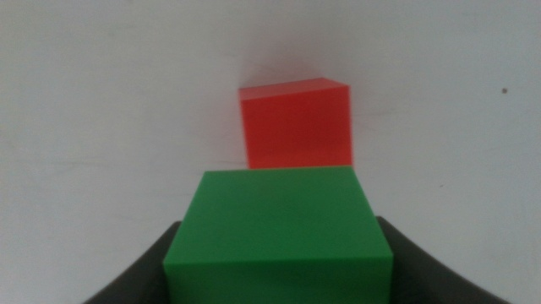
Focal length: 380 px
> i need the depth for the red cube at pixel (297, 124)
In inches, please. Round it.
Approximately 7 in.
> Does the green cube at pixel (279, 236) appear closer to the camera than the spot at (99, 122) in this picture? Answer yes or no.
Yes.
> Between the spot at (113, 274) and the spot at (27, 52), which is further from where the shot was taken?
Farther: the spot at (113, 274)
